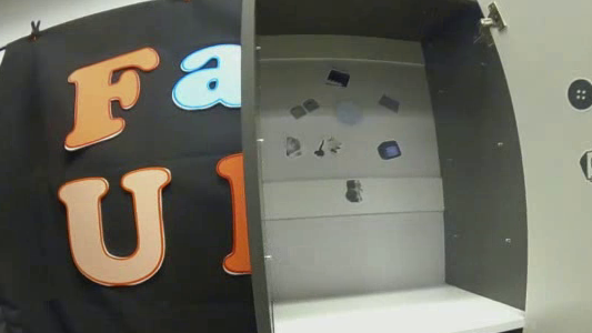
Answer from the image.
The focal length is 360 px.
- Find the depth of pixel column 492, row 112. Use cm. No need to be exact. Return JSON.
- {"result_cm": 51}
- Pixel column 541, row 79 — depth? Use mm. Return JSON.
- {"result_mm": 373}
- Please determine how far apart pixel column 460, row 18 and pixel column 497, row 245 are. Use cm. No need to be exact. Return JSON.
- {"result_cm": 48}
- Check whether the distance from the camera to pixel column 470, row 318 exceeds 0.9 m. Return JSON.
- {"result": false}
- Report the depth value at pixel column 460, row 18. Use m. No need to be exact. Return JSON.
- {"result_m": 0.57}
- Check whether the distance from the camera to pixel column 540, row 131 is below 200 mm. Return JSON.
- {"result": false}
